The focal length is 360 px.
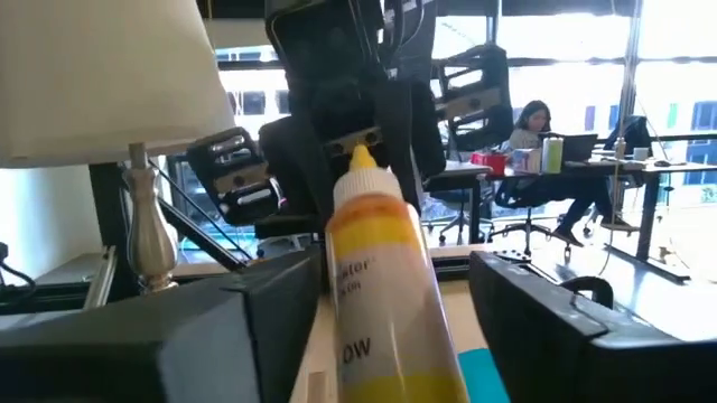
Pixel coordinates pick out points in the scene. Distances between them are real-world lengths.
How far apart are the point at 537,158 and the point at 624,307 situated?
104.0cm

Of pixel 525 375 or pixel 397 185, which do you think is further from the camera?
pixel 397 185

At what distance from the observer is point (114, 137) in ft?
1.149

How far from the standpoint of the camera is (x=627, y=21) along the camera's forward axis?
3.317m

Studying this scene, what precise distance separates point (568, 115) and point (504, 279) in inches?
156.97

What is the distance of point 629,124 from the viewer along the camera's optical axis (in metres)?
3.085

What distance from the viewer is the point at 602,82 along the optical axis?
341.8 cm

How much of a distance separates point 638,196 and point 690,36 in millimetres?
1732

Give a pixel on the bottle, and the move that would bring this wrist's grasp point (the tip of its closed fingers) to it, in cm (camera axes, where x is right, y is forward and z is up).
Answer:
(375, 280), offset (-0.7, -0.3, -0.5)

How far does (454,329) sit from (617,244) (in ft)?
10.875

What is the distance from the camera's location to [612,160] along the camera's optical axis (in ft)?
8.192

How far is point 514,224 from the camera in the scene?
3.359m

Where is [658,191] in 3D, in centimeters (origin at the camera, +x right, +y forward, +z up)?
(225.3, 275.2, 6.8)

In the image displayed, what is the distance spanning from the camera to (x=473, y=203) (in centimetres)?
275.1

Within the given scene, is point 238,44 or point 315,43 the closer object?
point 315,43

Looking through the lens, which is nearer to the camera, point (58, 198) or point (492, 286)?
point (492, 286)

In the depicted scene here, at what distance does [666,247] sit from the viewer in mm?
2959

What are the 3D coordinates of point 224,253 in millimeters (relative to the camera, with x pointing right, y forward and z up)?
(-241, 619, -90)
